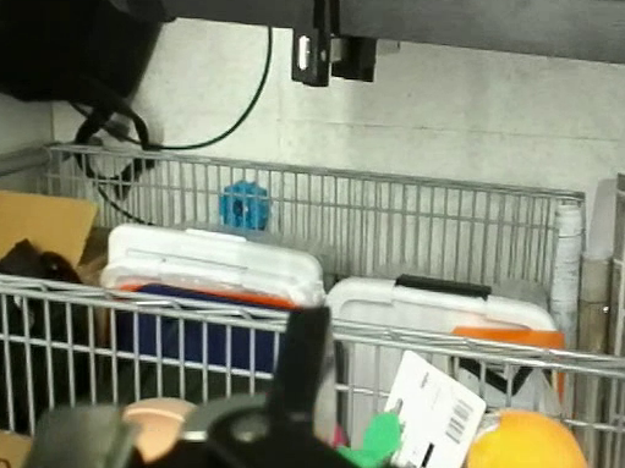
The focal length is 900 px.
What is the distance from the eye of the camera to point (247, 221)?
4.545 feet

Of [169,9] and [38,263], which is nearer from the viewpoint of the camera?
[169,9]

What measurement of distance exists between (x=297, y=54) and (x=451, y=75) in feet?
2.619

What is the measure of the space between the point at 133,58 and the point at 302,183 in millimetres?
316

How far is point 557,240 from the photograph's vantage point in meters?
1.152

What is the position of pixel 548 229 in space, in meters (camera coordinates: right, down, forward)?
(0.329, -0.007, 1.223)

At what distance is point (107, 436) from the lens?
0.114 meters

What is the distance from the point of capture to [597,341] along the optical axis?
3.729ft

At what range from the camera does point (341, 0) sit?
0.577m

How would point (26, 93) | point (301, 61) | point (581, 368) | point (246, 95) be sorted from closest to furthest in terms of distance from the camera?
point (301, 61) < point (581, 368) < point (26, 93) < point (246, 95)

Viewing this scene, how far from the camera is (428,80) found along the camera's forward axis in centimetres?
132.0

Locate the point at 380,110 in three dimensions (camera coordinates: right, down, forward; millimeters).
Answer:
(105, -187, 1355)

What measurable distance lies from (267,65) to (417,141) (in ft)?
0.858

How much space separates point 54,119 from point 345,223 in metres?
0.522

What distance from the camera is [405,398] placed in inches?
25.80

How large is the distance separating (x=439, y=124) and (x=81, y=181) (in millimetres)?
586

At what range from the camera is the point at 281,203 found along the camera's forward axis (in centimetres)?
137.7

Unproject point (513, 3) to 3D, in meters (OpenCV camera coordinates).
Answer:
(0.123, -0.142, 0.540)

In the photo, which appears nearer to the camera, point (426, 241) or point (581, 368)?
point (581, 368)

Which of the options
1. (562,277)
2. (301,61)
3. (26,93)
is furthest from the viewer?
(26,93)

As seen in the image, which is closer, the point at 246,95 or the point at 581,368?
the point at 581,368

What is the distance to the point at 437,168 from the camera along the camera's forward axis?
1345mm

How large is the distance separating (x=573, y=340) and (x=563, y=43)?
0.664m
